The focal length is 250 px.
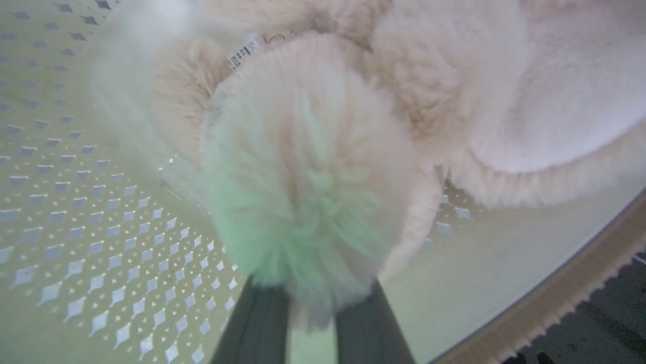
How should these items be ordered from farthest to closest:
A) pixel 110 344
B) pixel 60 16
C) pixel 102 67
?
pixel 102 67 > pixel 60 16 > pixel 110 344

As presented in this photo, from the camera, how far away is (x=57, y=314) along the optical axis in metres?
0.101

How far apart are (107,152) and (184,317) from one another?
0.394 feet

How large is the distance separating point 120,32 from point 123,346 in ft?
0.592

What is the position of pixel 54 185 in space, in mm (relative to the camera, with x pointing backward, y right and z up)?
(-127, -140, -4)

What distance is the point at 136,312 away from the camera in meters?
0.126

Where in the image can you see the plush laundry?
(313, 167)

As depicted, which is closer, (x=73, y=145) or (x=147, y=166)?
(x=73, y=145)

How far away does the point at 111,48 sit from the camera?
0.155 meters

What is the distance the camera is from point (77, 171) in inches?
5.58

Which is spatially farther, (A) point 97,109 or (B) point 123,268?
(A) point 97,109

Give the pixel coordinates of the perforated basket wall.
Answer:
[101, 202]

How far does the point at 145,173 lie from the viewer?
7.20 inches

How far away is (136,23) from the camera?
153 mm

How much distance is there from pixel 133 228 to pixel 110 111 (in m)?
0.084

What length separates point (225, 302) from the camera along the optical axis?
0.155 metres

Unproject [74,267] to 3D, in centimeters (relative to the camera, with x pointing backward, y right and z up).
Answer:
(-11.6, -11.8, -4.4)

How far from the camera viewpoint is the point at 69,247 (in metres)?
0.119

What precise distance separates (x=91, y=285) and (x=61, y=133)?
9.2 centimetres
